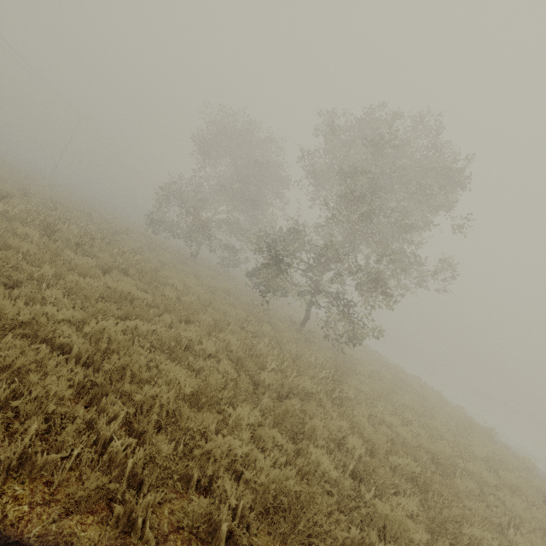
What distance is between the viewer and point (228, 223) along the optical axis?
23.2 metres

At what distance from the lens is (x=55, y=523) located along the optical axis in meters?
2.41

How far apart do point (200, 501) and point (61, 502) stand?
4.22ft

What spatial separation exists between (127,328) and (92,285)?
247cm

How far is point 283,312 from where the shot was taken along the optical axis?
2114cm

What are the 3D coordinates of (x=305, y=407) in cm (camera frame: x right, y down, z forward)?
(77, 316, 641)

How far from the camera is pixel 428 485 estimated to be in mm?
5418

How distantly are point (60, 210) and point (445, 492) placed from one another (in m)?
18.8

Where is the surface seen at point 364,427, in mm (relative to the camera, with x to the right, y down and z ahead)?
(2407, 4063, 7164)

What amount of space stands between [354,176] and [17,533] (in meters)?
13.7

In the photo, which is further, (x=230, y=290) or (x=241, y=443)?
(x=230, y=290)

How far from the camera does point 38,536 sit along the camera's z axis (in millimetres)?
2277

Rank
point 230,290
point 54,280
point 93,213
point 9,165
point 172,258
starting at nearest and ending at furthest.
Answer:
point 54,280
point 230,290
point 172,258
point 93,213
point 9,165

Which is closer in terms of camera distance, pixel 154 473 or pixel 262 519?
pixel 154 473

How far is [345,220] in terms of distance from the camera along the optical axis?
45.5ft

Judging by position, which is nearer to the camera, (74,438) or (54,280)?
(74,438)

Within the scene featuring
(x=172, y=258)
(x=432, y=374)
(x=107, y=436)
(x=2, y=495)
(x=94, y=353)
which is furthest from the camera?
(x=432, y=374)

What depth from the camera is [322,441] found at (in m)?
5.03

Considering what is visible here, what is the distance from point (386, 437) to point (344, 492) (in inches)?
142

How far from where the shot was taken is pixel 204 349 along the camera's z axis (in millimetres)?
6824

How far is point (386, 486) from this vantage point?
5000 mm

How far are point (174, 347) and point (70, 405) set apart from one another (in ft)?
8.27
